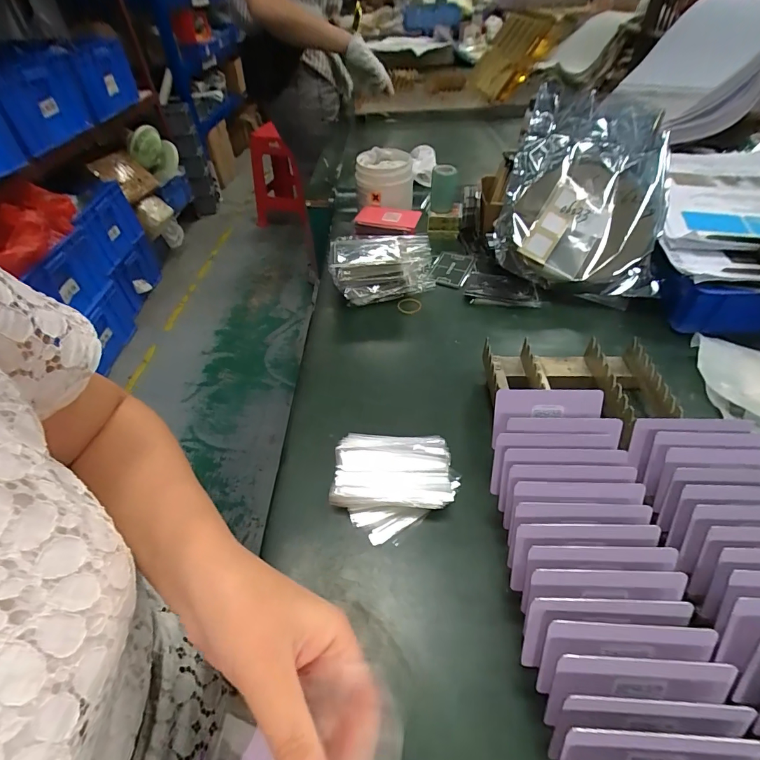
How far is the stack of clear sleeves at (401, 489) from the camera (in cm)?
34.8
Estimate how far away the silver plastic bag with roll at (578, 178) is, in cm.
55.0
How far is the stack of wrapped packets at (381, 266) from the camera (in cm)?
56.1
